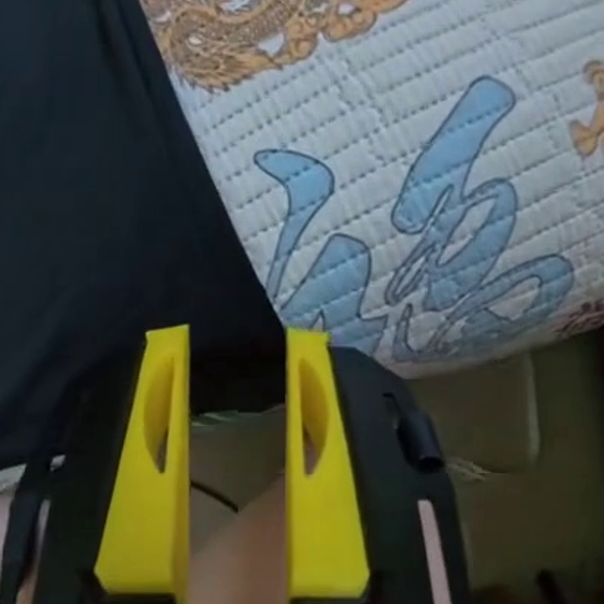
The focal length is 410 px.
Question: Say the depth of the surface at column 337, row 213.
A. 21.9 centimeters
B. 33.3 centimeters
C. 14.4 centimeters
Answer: C

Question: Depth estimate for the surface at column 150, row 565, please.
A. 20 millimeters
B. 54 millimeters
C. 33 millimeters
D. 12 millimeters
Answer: B

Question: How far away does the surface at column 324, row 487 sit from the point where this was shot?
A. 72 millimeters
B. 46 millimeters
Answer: A

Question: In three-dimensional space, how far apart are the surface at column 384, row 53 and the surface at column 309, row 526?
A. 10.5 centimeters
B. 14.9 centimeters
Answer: B

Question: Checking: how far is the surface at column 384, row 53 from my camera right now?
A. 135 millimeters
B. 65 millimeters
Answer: A

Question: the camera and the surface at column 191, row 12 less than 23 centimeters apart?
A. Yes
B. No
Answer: A

